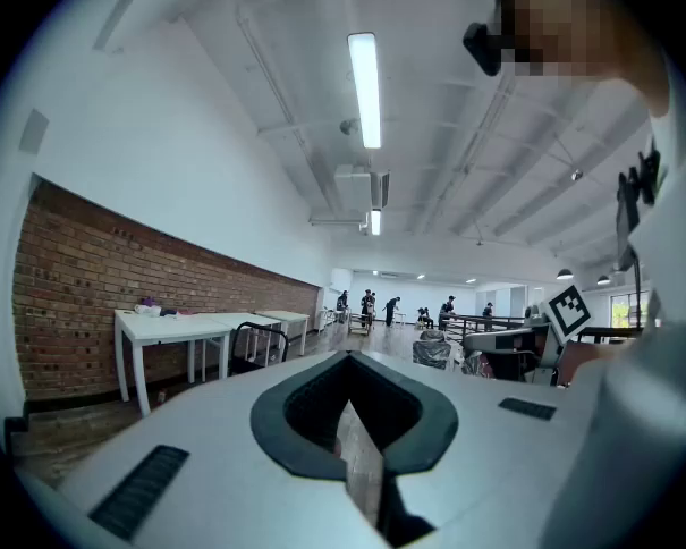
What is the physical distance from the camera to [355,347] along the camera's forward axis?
396.3 cm

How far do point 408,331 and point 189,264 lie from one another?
6.020m

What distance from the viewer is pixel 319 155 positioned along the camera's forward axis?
2390 mm

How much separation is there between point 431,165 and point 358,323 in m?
4.931

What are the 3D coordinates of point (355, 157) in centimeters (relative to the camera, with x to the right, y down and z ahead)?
(19.2, -184.4, 236.7)

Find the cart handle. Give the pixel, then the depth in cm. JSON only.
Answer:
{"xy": [257, 327], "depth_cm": 129.9}

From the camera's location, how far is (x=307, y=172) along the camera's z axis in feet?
8.531

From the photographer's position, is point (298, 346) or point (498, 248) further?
point (498, 248)

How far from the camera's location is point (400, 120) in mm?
1412

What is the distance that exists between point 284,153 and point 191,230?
5.830ft

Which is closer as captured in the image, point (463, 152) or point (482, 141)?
point (482, 141)

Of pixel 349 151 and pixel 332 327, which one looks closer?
pixel 349 151

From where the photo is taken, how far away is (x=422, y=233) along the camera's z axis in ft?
15.632

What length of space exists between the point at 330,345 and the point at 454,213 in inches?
174.11

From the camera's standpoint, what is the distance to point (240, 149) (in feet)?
5.070

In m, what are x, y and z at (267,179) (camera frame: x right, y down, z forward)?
(-1.082, -1.341, 2.133)

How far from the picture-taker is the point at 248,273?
2.260 meters

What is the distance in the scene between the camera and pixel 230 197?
1.605 m
